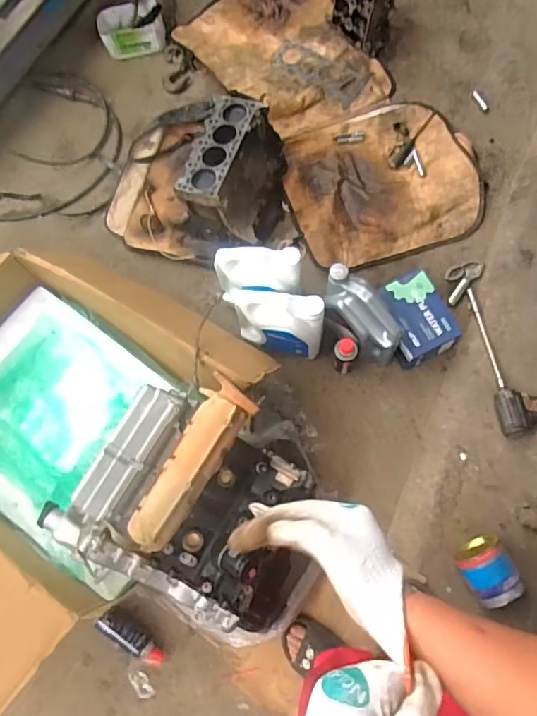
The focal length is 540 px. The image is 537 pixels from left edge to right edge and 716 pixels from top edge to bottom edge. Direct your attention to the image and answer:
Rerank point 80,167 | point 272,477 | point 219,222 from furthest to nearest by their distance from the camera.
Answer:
1. point 80,167
2. point 219,222
3. point 272,477

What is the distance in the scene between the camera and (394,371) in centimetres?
148.5

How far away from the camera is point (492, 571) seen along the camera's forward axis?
1210 millimetres

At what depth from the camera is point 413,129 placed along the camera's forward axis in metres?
1.685

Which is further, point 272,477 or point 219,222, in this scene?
point 219,222

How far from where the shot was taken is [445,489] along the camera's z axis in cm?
135.4

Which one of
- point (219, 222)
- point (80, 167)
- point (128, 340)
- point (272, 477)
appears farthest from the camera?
point (80, 167)

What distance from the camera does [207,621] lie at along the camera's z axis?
1.155m

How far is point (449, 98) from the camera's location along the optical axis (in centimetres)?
173.4

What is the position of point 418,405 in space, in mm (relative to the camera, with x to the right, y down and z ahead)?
(404, 130, 1450)

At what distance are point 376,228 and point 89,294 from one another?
846 millimetres

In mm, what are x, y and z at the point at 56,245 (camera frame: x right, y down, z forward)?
(-641, -339, 1620)

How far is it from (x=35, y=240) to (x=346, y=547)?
1492 millimetres

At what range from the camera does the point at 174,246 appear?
161.1 cm

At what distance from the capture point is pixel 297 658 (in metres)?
1.265

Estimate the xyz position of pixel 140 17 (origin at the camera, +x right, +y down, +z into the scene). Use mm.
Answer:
(-423, -1128, 1776)

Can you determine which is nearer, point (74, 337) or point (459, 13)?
point (74, 337)

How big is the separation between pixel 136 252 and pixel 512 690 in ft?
4.868

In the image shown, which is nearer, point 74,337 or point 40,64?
point 74,337

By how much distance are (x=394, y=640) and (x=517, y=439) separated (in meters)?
1.081

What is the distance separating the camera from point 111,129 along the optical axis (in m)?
1.739

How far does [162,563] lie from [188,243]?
0.936 m

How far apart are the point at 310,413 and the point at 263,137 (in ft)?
2.594
